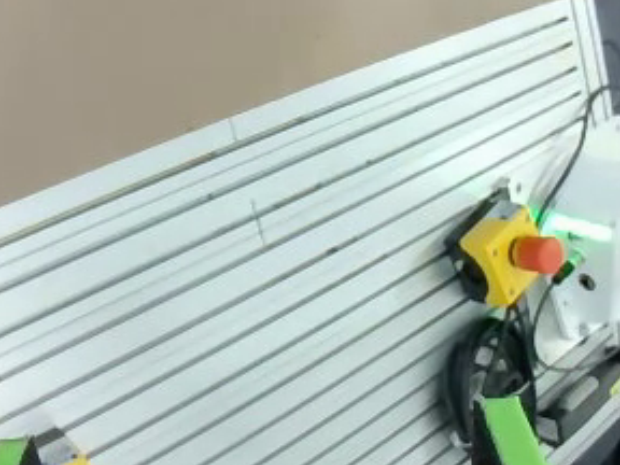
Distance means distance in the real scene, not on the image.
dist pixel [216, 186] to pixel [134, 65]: 208 millimeters
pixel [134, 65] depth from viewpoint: 416 millimeters
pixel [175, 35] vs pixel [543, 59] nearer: Pixel [175, 35]
